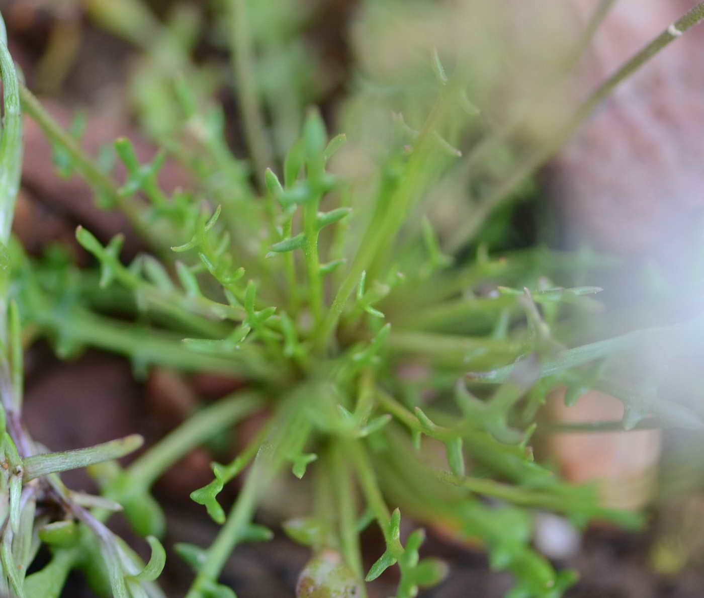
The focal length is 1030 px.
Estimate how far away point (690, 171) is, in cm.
9.9
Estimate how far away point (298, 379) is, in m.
0.092
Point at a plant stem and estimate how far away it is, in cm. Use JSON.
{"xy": [386, 221], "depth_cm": 8.0}
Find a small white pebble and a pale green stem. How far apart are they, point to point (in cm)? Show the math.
Small white pebble: at (555, 536), depth ~ 10.3 cm
Pale green stem: at (83, 161), depth ~ 8.2 cm
Gap in the image plane ~ 5.4 cm
Depth gap = 10.3 - 8.2 = 2.1 cm
Total distance = sqrt(gap in the image plane**2 + depth gap**2) = sqrt(5.4**2 + 2.1**2) = 5.8 cm
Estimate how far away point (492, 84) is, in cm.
10.1
